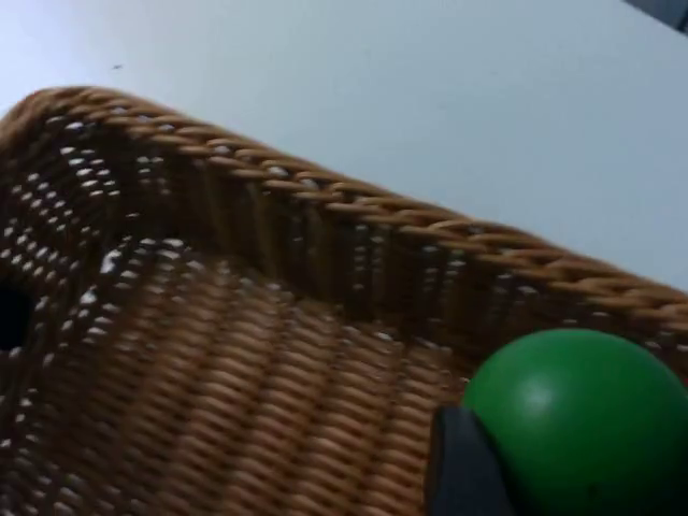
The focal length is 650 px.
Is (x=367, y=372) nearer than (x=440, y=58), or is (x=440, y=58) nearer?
(x=367, y=372)

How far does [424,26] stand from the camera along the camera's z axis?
41.2cm

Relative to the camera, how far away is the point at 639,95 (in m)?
0.389

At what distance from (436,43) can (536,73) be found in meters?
0.063

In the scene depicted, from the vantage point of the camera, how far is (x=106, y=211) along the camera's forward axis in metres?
0.311

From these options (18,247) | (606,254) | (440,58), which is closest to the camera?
(18,247)

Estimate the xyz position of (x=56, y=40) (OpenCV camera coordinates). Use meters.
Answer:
(-0.179, -0.148, 0.415)

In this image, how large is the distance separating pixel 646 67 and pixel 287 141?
0.219m

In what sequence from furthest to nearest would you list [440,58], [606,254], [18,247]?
[440,58]
[606,254]
[18,247]

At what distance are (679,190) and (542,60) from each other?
11.1cm

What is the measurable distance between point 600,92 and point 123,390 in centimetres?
31.2

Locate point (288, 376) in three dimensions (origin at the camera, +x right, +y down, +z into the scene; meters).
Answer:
(-0.025, 0.045, 0.296)

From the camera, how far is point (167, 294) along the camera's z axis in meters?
0.316

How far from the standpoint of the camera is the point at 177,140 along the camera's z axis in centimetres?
26.8

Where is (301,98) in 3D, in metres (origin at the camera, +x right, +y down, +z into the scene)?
(-0.025, -0.107, 0.395)

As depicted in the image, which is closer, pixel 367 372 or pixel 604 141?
pixel 367 372

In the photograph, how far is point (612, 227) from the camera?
0.359 m

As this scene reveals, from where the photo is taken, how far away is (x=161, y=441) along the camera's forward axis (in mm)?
287

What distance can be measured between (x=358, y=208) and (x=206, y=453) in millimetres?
126

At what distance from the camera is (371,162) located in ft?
1.239

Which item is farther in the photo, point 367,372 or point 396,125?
point 396,125

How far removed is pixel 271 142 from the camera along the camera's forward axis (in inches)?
15.15

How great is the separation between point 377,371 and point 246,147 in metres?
0.114
